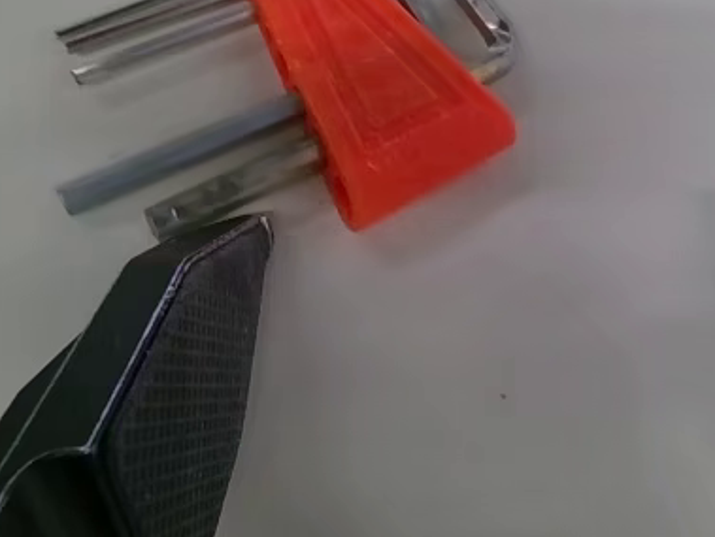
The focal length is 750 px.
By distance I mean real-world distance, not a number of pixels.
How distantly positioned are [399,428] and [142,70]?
67mm

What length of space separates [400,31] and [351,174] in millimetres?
26

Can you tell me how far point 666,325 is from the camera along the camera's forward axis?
0.115m

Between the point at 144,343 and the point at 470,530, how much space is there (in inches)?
2.14

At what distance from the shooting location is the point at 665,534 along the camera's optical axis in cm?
10.3

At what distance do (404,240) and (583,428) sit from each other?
0.038 metres

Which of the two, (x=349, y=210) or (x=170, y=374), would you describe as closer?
(x=170, y=374)

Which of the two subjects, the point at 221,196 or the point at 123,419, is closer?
the point at 123,419

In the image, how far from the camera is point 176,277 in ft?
0.248

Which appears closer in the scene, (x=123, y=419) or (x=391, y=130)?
(x=123, y=419)

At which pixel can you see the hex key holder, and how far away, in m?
[363, 78], 0.111 m

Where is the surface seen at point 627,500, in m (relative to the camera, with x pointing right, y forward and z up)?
(0.038, 0.105, -0.033)

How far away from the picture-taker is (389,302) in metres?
0.111

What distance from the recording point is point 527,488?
0.105 meters

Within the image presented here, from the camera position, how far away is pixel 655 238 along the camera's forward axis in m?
0.120

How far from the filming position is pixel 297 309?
109 mm

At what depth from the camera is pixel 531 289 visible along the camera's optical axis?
4.54 inches

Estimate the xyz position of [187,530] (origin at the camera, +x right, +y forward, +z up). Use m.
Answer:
(-0.016, 0.074, -0.025)
